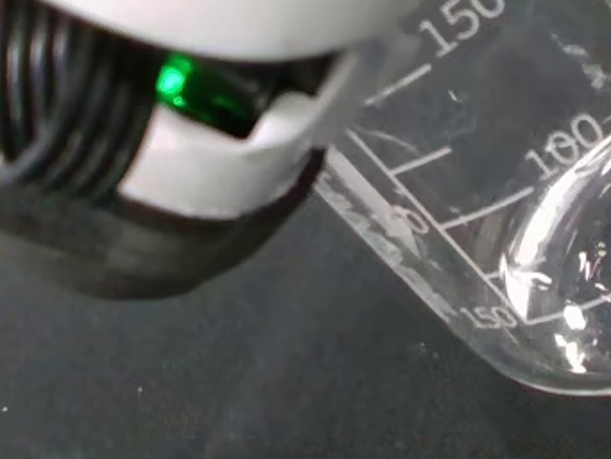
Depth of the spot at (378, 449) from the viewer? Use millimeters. 164 millimeters
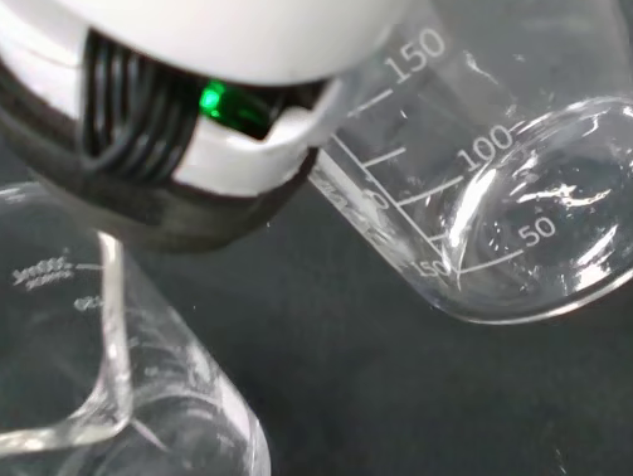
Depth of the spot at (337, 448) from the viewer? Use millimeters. 224 millimeters
